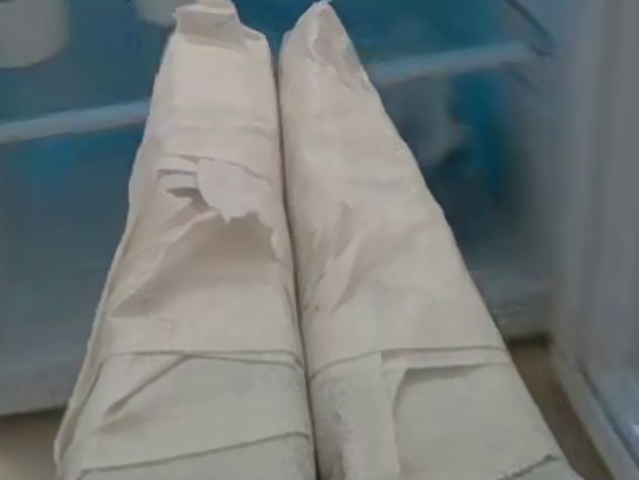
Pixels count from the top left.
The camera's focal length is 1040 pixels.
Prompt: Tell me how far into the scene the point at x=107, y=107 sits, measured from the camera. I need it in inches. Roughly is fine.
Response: 20

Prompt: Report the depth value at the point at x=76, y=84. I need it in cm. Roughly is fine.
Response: 54

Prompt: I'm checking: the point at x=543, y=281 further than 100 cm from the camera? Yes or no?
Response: no

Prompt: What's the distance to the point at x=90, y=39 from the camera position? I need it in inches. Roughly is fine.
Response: 22

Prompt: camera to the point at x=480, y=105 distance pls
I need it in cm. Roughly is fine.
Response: 61

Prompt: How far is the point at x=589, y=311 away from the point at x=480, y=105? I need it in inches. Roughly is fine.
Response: 5

